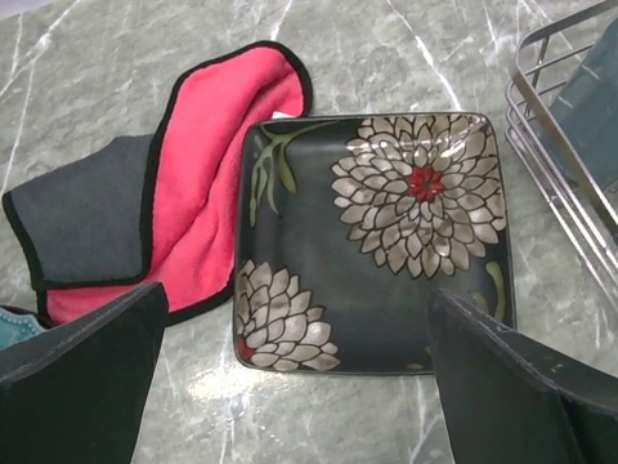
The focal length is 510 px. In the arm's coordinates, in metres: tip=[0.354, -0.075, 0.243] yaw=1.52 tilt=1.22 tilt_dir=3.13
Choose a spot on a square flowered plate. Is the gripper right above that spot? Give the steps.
Square flowered plate: at (370, 212)
Where the gripper would land: (335, 364)
Gap right in the image ≈ 0.026 m
Gap up in the image ≈ 0.114 m
Image right, in the arm's axes = (cos(yaw), sin(yaw)) = (cos(1.52), sin(1.52)) = (0.051, 0.999)
Image up, in the arm's axes = (-sin(yaw), cos(yaw)) = (-0.999, 0.051)
Move = gap right × image right + gap up × image up = 0.026 × (0.051, 0.999) + 0.114 × (-0.999, 0.051) = (-0.113, 0.032) m
New position = tip + move = (0.354, -0.075) + (-0.113, 0.032) = (0.241, -0.043) m
Distance to move = √((-0.113)² + 0.032²) = 0.117 m
Lined up (within 0.02 m)? 0.117 ≥ 0.02, so no
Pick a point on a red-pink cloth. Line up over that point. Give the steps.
Red-pink cloth: at (234, 92)
Where the gripper would land: (335, 364)
Gap right in the image ≈ -0.079 m
Gap up in the image ≈ 0.209 m
Image right, in the arm's axes = (cos(yaw), sin(yaw)) = (cos(1.52), sin(1.52)) = (0.051, 0.999)
Image up, in the arm's axes = (-sin(yaw), cos(yaw)) = (-0.999, 0.051)
Move = gap right × image right + gap up × image up = -0.079 × (0.051, 0.999) + 0.209 × (-0.999, 0.051) = (-0.213, -0.068) m
New position = tip + move = (0.354, -0.075) + (-0.213, -0.068) = (0.141, -0.143) m
Distance to move = √((-0.213)² + (-0.068)²) = 0.224 m
Already lined up (within 0.02 m)? 0.224 ≥ 0.02, so no
